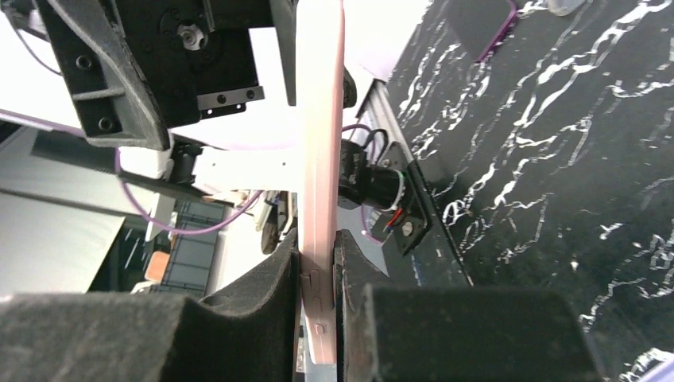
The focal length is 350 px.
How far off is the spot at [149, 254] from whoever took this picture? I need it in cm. 288.2 centimeters
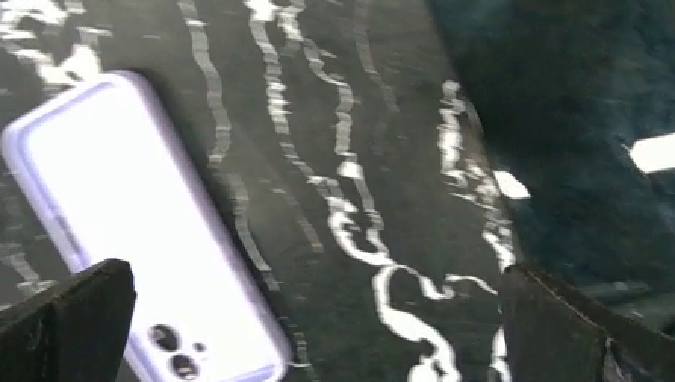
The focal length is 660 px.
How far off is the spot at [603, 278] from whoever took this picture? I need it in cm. 23.7 centimeters
